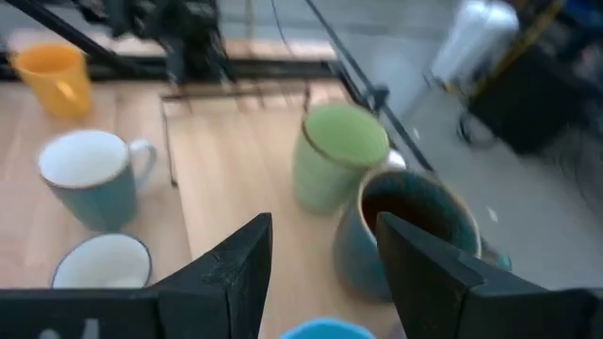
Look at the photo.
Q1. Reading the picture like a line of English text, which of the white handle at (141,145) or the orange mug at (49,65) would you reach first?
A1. the orange mug

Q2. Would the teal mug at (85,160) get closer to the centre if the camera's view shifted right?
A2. no

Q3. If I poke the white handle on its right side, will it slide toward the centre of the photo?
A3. no

